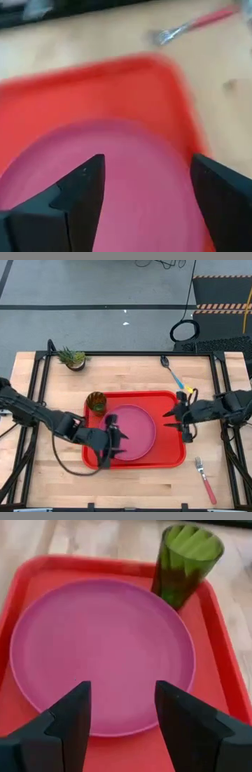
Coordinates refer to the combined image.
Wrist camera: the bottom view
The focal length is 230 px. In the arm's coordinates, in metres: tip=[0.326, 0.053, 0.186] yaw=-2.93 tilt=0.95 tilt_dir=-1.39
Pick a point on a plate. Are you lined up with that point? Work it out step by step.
Plate: pixel (102, 656)
Where the gripper would land if it went straight down: (100, 758)
Error right in the picture ~ 0.002 m
Error up in the picture ~ 0.138 m
Picture right, in the arm's axes = (cos(yaw), sin(yaw)) = (cos(-2.93), sin(-2.93)) = (-0.978, -0.210)
Picture up, in the arm's axes = (-sin(yaw), cos(yaw)) = (0.210, -0.978)
Move = error right * picture right + error up * picture up = 0.002 * (-0.978, -0.210) + 0.138 * (0.210, -0.978) = (0.027, -0.135) m
New position = tip + move = (0.326, 0.053) + (0.027, -0.135) = (0.353, -0.082) m
Distance to move = sqrt(0.027**2 + (-0.135)**2) = 0.138 m
Lined up (within 0.02 m)? 0.138 >= 0.02, so no
